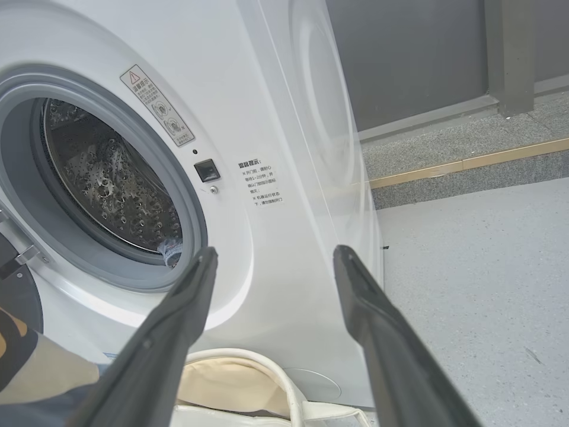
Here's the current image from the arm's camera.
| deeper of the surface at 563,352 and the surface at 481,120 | surface at 481,120 |
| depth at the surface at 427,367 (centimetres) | 6.3 |
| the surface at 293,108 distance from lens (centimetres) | 28.2 |
